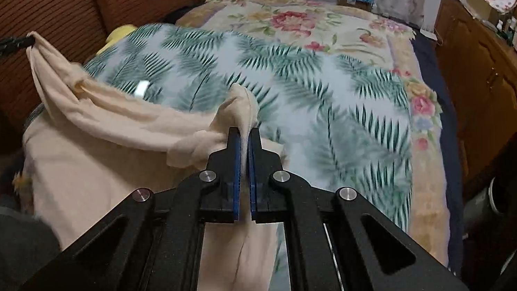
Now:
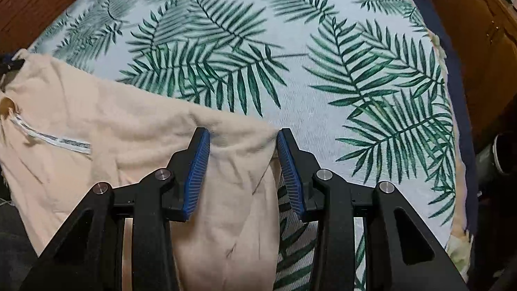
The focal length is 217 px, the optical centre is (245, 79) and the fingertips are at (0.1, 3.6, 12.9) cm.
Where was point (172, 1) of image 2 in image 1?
[204, 77]
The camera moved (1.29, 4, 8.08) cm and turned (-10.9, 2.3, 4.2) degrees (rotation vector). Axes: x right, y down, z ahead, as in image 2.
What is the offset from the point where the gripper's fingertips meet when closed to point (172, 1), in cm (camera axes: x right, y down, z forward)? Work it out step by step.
Match in image 1: (204, 77)
Lens distortion: too large to triangulate
Estimated depth ≈ 27.8 cm
Right of the camera ≈ -10.2 cm
Down from the camera ≈ -11.0 cm
Offset = (right, down, depth) - fingertips = (-10.2, -11.0, 27.8) - (0.1, 3.6, 12.9) = (-10.3, -14.6, 14.9) cm
Between the fingers? no
